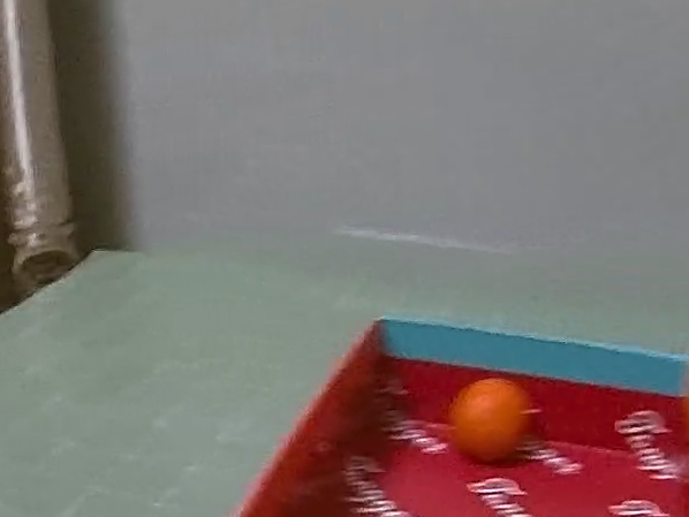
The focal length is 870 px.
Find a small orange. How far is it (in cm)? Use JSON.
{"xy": [487, 412], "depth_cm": 39.9}
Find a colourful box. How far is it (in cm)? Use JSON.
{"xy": [622, 460], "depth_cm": 40.7}
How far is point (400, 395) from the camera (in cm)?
44.9
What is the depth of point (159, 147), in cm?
76.6
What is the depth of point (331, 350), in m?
0.549
